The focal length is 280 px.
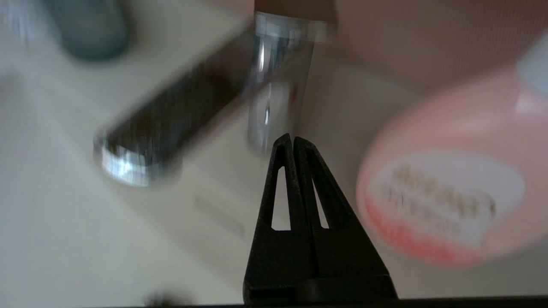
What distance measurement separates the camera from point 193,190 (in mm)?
296

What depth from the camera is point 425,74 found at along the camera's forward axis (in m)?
0.270

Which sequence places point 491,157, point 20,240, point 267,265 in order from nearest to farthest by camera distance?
1. point 267,265
2. point 491,157
3. point 20,240

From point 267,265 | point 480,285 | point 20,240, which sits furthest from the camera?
point 20,240

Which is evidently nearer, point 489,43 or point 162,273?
point 489,43

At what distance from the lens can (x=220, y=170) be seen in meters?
0.283

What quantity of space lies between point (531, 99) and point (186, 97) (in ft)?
0.610

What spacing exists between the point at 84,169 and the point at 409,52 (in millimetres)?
398

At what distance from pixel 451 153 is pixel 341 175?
0.360ft

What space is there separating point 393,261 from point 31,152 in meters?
0.422

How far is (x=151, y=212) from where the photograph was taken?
317mm

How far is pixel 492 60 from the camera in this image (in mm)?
233

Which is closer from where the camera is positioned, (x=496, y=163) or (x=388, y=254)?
(x=496, y=163)

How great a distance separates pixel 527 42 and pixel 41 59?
502 mm

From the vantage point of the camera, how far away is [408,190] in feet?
0.613

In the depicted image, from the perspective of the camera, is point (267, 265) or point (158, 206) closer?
point (267, 265)

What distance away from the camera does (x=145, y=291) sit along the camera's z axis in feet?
0.909

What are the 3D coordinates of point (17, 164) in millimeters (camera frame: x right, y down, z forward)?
(-308, 11, 325)

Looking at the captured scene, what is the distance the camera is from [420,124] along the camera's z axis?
17.4 centimetres

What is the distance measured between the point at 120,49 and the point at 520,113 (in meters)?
0.399

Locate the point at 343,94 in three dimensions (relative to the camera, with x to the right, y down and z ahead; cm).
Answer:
(7.8, -6.9, 31.5)

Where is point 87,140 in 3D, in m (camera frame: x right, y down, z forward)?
(-0.242, -0.019, 0.351)

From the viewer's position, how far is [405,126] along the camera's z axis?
0.178 meters
